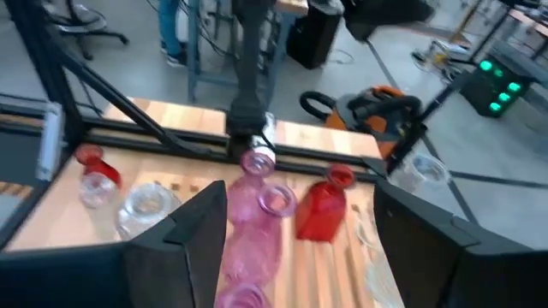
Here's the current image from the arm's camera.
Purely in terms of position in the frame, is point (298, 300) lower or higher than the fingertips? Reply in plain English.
Point (298, 300) is lower in the frame.
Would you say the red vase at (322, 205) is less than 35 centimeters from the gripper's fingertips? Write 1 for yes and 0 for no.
1
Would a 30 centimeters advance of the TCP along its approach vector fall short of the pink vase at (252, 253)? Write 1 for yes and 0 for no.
0
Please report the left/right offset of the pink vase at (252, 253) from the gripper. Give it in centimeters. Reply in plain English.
Probably 3.2 centimeters to the left.
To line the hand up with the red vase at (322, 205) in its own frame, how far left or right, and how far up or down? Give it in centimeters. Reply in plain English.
The gripper should go 4.9 centimeters to the right and 12.2 centimeters down.
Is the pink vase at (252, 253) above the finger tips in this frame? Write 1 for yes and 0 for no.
0.
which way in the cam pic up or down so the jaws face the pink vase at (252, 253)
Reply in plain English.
Down, as the camera sees it.
